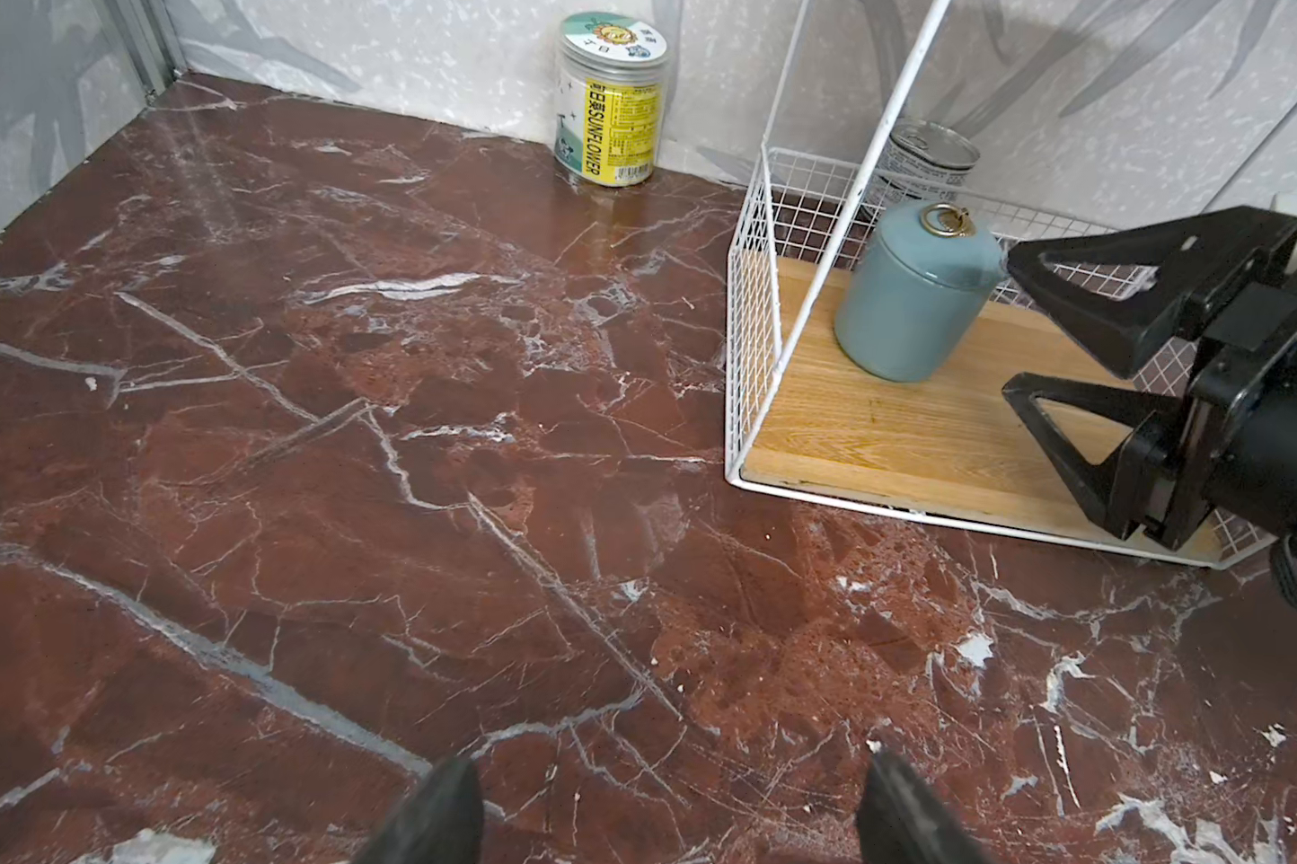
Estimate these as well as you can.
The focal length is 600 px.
Question: the white jar at <615, 58> how wide
A rough figure will do.
Answer: ~3 inches.

Question: depth of the white jar at <615, 58>
A rough figure will do.
Answer: ~16 inches.

Question: Distance from the small blue canister at <927, 276> to the white jar at <615, 58>? A rough figure will do.
Answer: ~10 inches.

